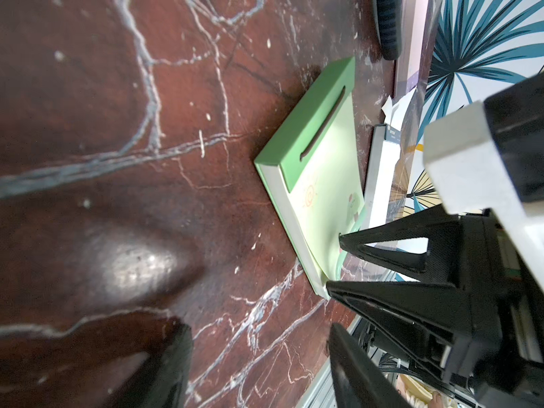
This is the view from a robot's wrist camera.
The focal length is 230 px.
the spot at x=516, y=324 observed depth: 10.6 cm
shallower of the spot at x=347, y=116 and the spot at x=330, y=123: the spot at x=330, y=123
the spot at x=189, y=181 camera distance: 8.5 cm
measured depth of the spot at x=333, y=150: 14.5 cm
